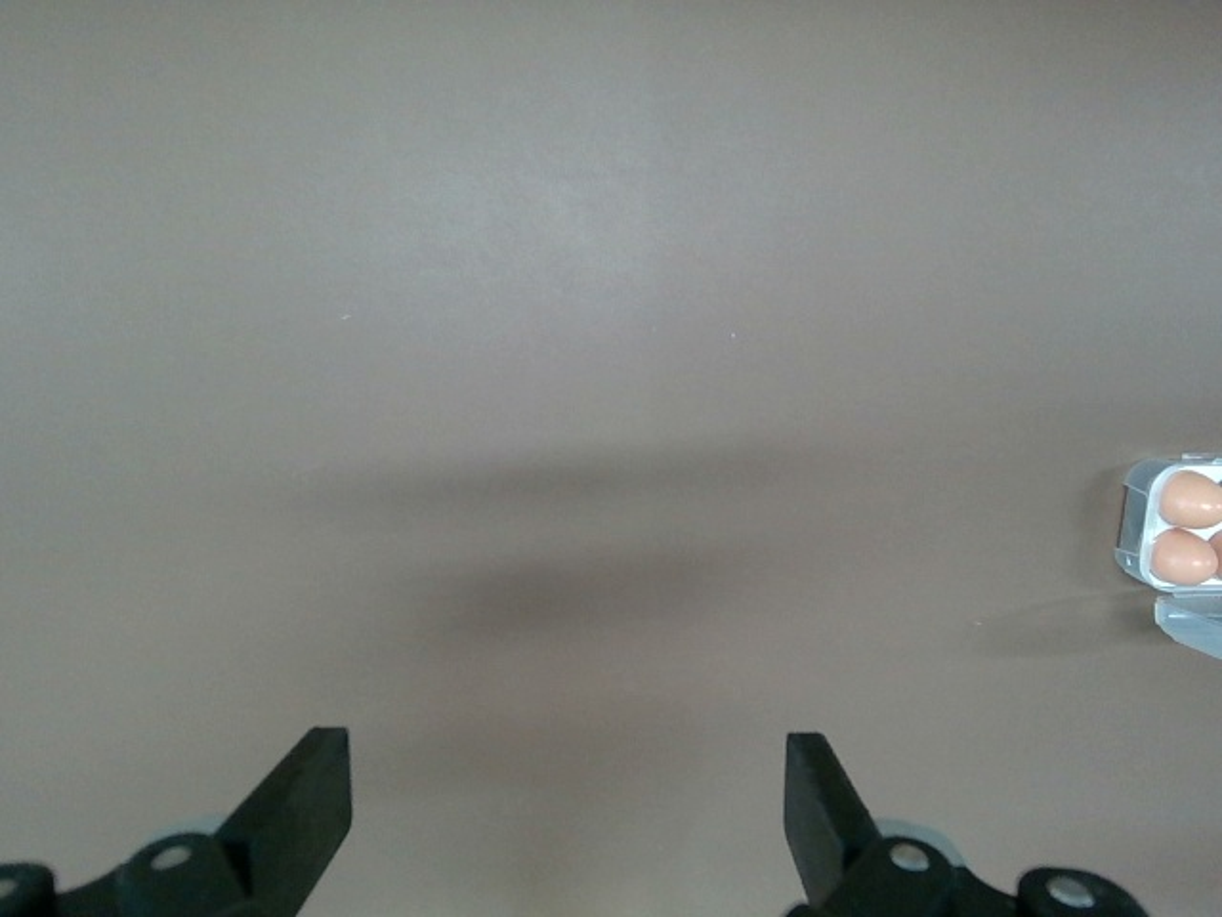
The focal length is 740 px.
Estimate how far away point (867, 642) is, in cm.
59.2
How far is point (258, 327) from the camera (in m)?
0.518
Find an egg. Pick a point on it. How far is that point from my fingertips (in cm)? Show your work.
Where the fingertips would meet: at (570, 746), depth ≈ 16.4 cm
Egg: at (1190, 501), depth ≈ 54.0 cm
Forward = object depth - fingertip depth = 54.0 - 16.4 = 37.6 cm
Right of the fingertips ≈ 43.3 cm
Down from the fingertips ≈ -3.7 cm
Total distance = √(forward² + right² + down²) = √(37.6² + 43.3² + (-3.7)²) = 57.5 cm
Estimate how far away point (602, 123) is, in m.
0.508
